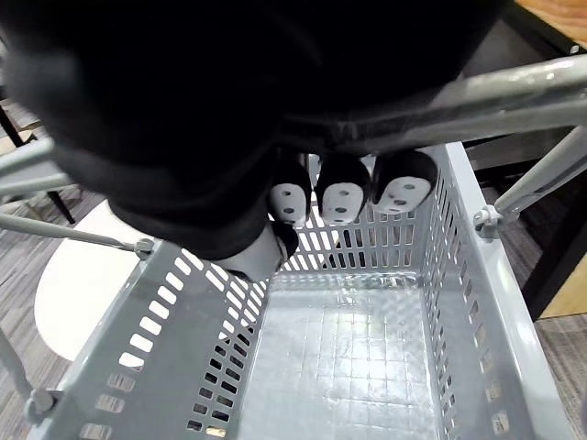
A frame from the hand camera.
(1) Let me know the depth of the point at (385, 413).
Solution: about 26.8 centimeters
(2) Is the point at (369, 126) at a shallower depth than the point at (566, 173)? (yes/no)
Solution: yes
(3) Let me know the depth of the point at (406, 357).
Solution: about 29.2 centimeters
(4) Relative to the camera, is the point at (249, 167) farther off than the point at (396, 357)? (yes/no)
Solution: no
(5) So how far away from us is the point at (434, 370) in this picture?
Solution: about 27.6 centimeters
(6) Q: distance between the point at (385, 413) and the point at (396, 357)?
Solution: about 5.5 centimeters
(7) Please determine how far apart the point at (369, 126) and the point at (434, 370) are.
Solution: about 29.8 centimeters
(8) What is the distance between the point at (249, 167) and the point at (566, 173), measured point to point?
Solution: about 11.2 centimeters
